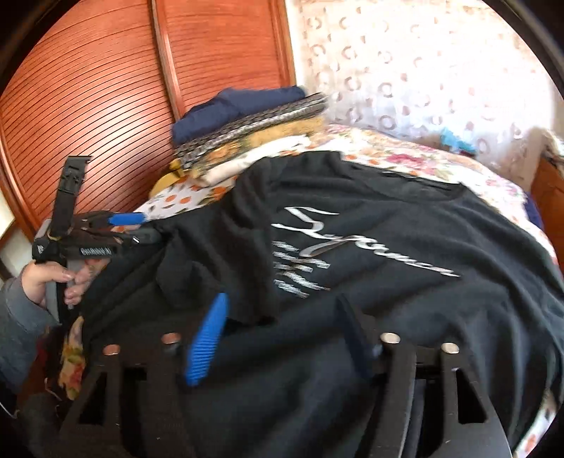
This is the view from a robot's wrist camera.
Input: The point at 369,106 further away than the black T-shirt at 370,246? Reply YES or NO.
Output: YES
Input: Of the point at 335,222 and the point at 422,134, which has the smaller depth?
Output: the point at 335,222
Input: Estimate the distance from the camera to the point at 236,263. (in centimetres)
Output: 20.6 centimetres
Input: How far away does the point at 259,66 sit from the point where this was shot in centimetres?
Output: 85.2 centimetres
Input: Depth reading at the point at 314,370 in centimetres?
Output: 13.0 centimetres
Input: Tell me if the point at 412,183 is nearer to the camera than 20 centimetres. Reply YES or NO.
Output: NO
Input: What is the Euclidean distance between the point at 236,263 and the black T-shirt at 370,246 in centimetres?
Output: 13.2 centimetres
